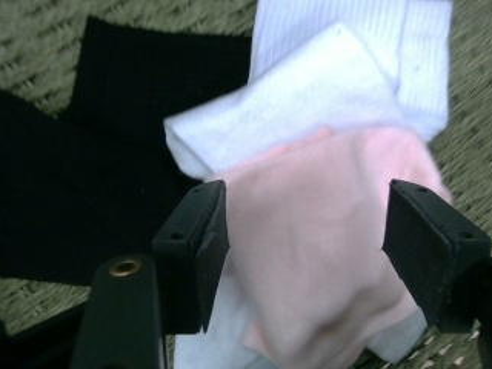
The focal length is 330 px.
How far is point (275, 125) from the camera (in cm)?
13.4
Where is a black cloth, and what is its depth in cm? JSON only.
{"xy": [69, 185], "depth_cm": 13.3}
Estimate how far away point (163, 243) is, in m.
0.069
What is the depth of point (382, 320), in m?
0.131
